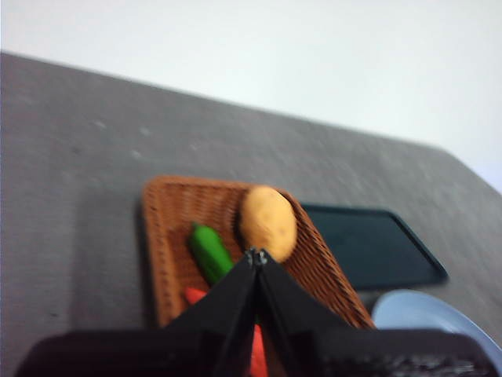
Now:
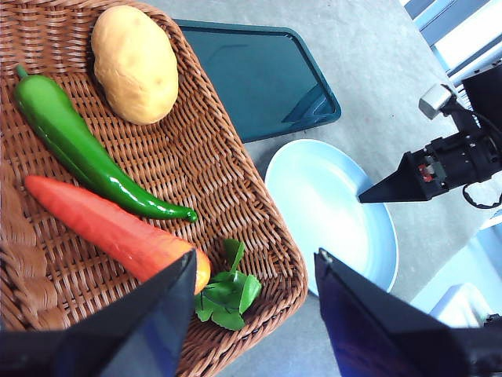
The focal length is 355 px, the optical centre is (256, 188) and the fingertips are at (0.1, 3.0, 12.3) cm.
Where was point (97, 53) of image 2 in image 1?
[243, 214]
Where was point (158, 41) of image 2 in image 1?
[284, 206]
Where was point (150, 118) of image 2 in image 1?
[275, 258]
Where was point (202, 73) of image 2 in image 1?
[314, 229]
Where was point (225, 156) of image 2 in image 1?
[332, 290]
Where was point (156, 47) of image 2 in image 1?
[282, 210]
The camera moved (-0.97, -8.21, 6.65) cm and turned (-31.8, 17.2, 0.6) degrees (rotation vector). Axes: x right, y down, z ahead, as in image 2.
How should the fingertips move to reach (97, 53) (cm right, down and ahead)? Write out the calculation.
Match in image 1: (243, 214)
Lens distortion: small
With the camera's turn undone = (243, 214) rotated by (31.8, -17.2, -0.6) degrees = (118, -4)
Shift in y = -4 - 53 = -57 px
Pixels from centre = -4 - 188 = -192 px
Depth = (focal length · move down - pixels from centre · move ahead) / shift = (355 · (-8.21) - (-192) · 6.65) / (-57) = (-2914.55 - (-1276.8)) / (-57) = -1637.75 / (-57) = 28.7 cm
Right of the camera = (x - centre x) · depth / focal length = (97 - 256) · 28.7 / 355 = -12.9 cm
Down from the camera = (y - centre y) · depth / focal length = (53 - 188) · 28.7 / 355 = -10.9 cm
Offset = (right, down, depth) - fingertips = (-12.9, -10.9, 28.7) - (0.1, 3.0, 12.3) = (-13.0, -13.9, 16.4) cm
Between the fingers? no
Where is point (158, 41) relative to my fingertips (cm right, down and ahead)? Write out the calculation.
Match in image 1: (284, 206)
Lens distortion: small
With the camera's turn undone = (284, 206) rotated by (31.8, -17.2, -0.6) degrees = (168, -12)
Shift in y = -12 - 41 = -53 px
Pixels from centre = -12 - 188 = -200 px
Depth = (focal length · move down - pixels from centre · move ahead) / shift = (355 · (-8.21) - (-200) · 6.65) / (-53) = (-2914.55 - (-1330)) / (-53) = -1584.55 / (-53) = 29.9 cm
Right of the camera = (x - centre x) · depth / focal length = (158 - 256) · 29.9 / 355 = -8.3 cm
Down from the camera = (y - centre y) · depth / focal length = (41 - 188) · 29.9 / 355 = -12.4 cm
Offset = (right, down, depth) - fingertips = (-8.3, -12.4, 29.9) - (0.1, 3.0, 12.3) = (-8.4, -15.4, 17.6) cm
Between the fingers? no
